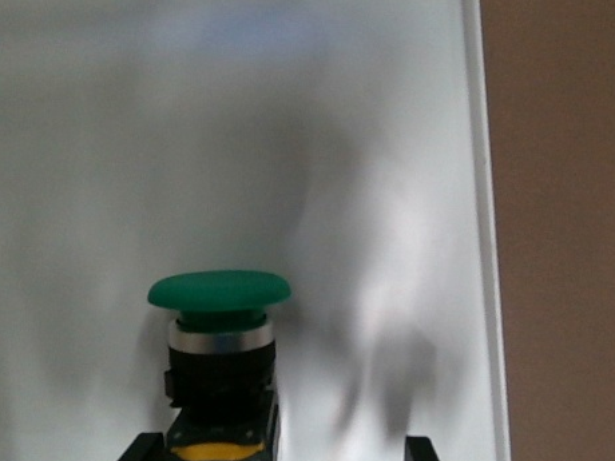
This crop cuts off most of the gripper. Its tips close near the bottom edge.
| fingertip-to-green-capped button displacement | Left: 16 millimetres, up: 54 millimetres, back: 16 millimetres |
